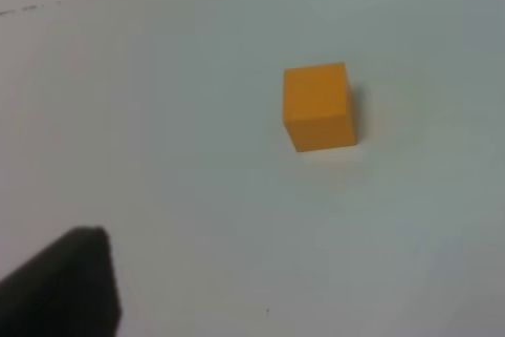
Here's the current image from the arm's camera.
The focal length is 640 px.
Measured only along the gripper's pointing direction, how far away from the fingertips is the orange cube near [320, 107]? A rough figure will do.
20cm
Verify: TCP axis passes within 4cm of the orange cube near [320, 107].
No
